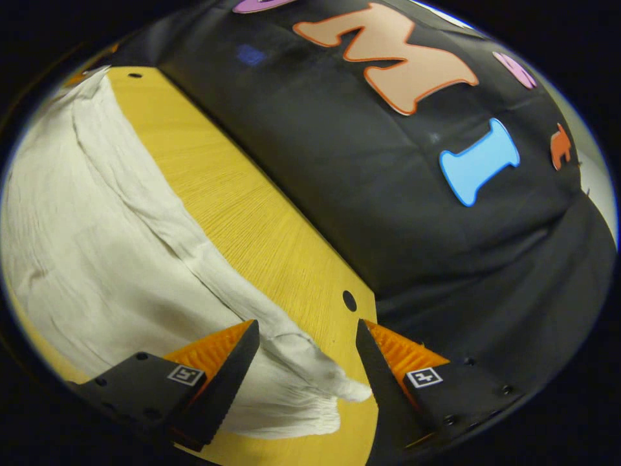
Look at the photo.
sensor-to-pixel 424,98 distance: 0.32 meters.
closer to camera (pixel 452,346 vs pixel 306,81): Pixel 306,81.
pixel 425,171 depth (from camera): 0.41 meters.
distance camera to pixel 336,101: 0.38 meters.
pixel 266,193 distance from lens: 0.43 meters.
